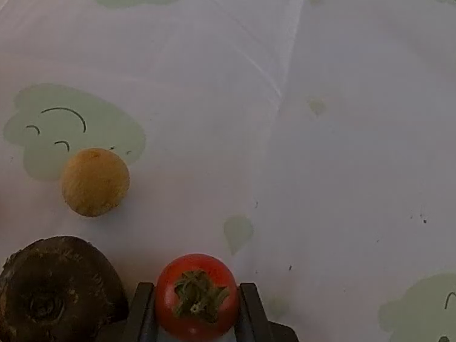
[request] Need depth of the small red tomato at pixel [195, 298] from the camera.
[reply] 10cm.
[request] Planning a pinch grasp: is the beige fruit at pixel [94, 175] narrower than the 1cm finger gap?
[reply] No.
